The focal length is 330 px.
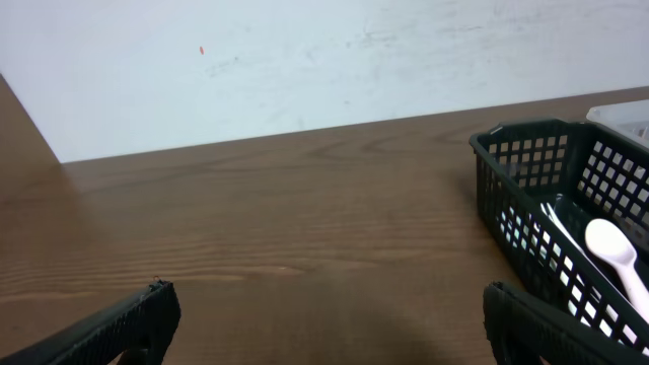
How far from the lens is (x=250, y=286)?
0.321m

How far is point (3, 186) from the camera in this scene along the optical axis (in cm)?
55.3

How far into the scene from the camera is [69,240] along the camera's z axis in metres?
0.425

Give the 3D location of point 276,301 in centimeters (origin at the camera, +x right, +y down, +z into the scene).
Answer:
(-4.6, 10.9, 30.2)

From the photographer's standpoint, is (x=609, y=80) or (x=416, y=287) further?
(x=609, y=80)

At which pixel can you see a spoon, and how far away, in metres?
[619, 248], 0.279 metres

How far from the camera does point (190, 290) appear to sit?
326 mm

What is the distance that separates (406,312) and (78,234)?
16.88 inches

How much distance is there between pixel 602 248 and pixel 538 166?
0.106 metres

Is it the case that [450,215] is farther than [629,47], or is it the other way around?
[629,47]

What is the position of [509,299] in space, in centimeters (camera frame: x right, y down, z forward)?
(4.7, 3.0, 8.3)

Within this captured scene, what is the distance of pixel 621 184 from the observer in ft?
0.972

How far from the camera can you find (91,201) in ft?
1.660

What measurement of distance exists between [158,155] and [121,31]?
0.214 meters

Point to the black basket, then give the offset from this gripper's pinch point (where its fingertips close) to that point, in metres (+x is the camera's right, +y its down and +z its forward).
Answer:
[527,203], offset (0.144, -0.020, 0.137)

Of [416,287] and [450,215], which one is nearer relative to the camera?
[416,287]

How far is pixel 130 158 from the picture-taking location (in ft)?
2.058

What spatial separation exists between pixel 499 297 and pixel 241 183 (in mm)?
441

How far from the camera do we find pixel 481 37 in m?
0.535
